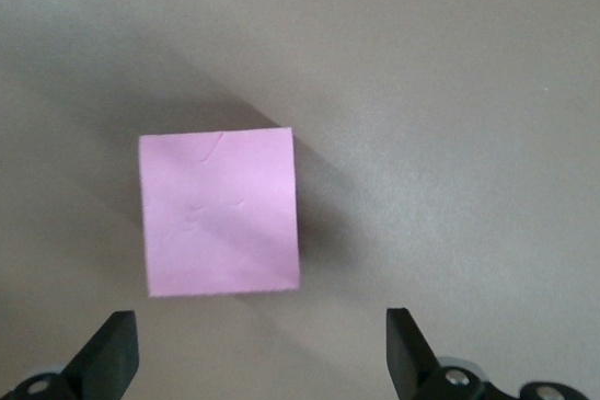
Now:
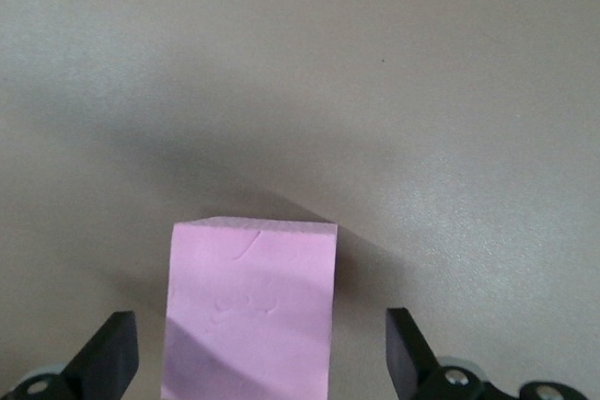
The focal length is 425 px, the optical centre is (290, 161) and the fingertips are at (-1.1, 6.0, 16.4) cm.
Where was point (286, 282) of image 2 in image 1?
[251, 175]
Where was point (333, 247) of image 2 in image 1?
[290, 139]
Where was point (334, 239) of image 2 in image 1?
[290, 134]
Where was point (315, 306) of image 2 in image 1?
[280, 194]
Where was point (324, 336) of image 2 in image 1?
[291, 223]
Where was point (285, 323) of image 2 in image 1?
[254, 214]
